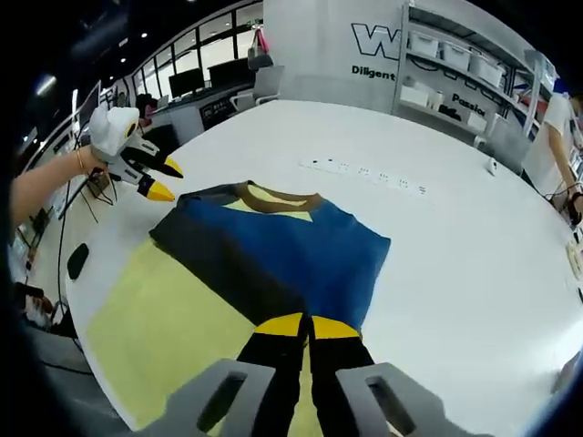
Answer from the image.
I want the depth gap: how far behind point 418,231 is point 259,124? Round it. Along the optical axis, point 259,124 lies beyond point 418,231 by 13 inches.
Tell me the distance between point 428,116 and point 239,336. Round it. Measured in 3D, the distance from point 428,116 to point 239,336 is 89 inches.
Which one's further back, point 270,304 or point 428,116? Of point 270,304 and point 428,116, the one sitting further away is point 428,116.
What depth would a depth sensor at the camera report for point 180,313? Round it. Point 180,313 sits 7 inches from the camera.
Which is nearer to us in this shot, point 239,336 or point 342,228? Weighing point 239,336 against point 342,228 for camera distance, the nearer is point 239,336.
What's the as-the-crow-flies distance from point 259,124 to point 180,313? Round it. The actual distance between point 259,124 and point 180,313 is close to 24 inches.
